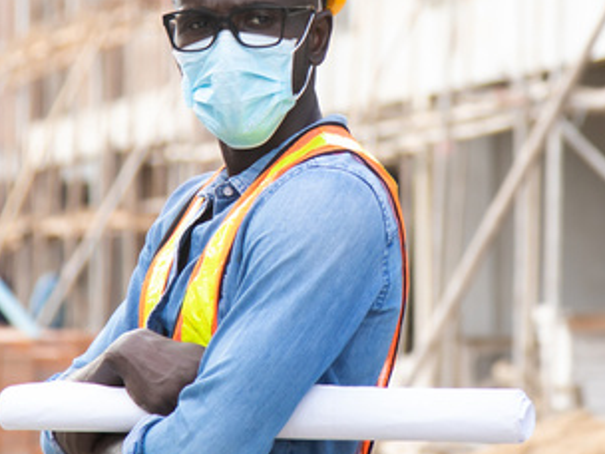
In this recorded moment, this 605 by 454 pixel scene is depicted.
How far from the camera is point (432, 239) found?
13.8m

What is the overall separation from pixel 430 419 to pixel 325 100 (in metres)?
13.4

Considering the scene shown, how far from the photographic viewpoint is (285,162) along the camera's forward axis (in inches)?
93.6

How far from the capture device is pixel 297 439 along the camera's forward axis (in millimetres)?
2257

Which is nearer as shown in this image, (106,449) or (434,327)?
(106,449)

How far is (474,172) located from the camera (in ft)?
48.0

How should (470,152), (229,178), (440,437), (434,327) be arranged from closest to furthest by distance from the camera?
1. (440,437)
2. (229,178)
3. (434,327)
4. (470,152)

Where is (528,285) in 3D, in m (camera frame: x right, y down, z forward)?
(1.39, 0.36, 10.50)

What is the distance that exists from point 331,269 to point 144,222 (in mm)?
16800

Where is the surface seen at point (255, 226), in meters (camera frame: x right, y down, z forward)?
(-0.06, 0.00, 2.29)

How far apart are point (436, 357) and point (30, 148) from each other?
43.0ft

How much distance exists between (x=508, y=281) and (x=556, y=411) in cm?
351

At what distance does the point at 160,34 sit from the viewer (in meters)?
18.7

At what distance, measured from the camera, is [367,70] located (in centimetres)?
1502

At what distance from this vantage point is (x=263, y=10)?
2430 millimetres

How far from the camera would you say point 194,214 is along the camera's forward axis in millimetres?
2492

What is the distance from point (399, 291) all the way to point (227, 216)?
0.85ft

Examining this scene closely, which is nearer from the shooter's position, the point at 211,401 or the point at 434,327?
the point at 211,401

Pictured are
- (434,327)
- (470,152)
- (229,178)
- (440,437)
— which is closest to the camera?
(440,437)

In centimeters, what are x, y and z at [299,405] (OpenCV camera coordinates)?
(0, 23, 221)

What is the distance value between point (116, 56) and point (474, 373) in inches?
385

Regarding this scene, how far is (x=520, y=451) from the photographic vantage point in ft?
22.3

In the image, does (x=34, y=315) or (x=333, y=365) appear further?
(x=34, y=315)
